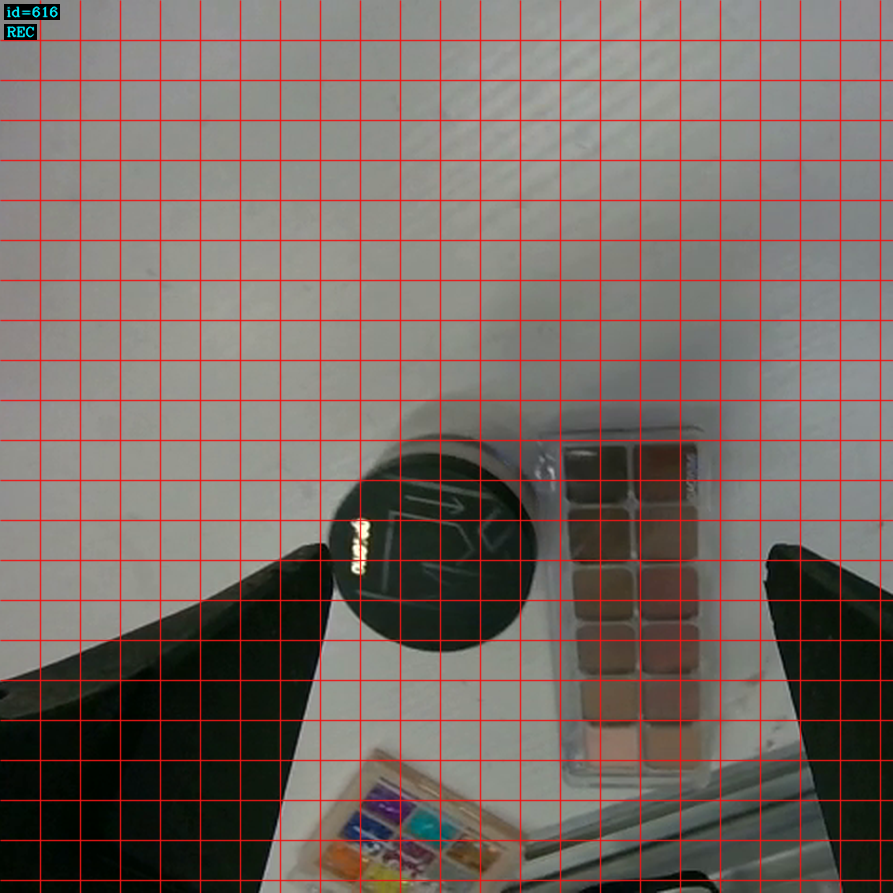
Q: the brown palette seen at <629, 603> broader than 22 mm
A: yes
